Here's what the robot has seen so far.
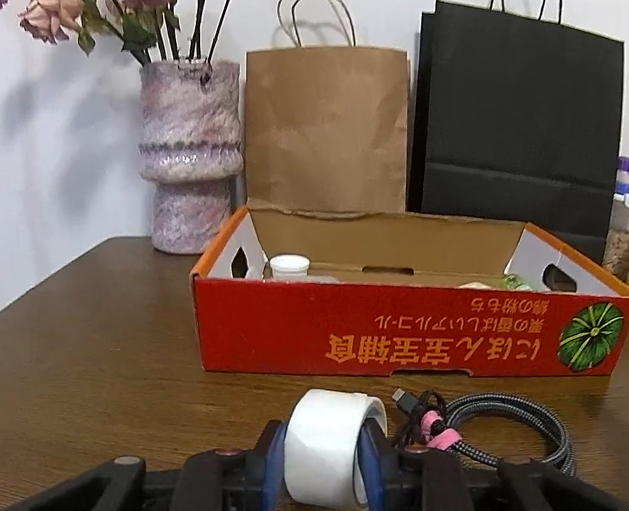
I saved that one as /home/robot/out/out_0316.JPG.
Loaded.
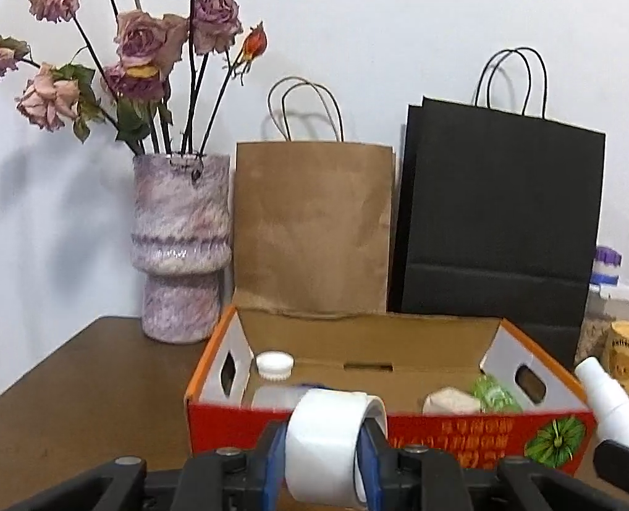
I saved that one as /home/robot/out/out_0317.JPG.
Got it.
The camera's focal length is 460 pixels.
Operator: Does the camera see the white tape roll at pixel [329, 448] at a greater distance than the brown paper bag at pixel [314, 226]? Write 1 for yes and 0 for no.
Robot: 0
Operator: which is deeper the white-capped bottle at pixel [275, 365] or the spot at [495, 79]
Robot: The spot at [495, 79].
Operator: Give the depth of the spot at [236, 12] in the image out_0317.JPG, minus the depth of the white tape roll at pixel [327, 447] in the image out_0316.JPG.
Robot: 30.4 cm.
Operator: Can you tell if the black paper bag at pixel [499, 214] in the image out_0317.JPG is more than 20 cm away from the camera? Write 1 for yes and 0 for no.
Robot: 1
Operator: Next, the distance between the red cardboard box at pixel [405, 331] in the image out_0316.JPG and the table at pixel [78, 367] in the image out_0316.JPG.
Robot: 24.3 cm.
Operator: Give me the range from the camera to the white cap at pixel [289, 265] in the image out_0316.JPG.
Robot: 49.1 cm.
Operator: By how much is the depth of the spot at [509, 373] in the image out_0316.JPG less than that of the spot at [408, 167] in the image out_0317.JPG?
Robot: 27.5 cm.
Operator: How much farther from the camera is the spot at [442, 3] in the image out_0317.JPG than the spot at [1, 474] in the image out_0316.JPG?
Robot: 39.7 cm.
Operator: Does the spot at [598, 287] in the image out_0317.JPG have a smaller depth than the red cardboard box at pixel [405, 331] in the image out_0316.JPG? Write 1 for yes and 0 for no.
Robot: 0
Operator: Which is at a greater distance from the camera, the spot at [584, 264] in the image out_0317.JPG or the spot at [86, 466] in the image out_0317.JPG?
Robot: The spot at [584, 264] in the image out_0317.JPG.
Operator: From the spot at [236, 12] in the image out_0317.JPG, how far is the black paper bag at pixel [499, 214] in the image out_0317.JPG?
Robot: 38.2 cm.
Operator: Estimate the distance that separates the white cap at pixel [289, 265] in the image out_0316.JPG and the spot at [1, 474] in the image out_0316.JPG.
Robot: 35.0 cm.
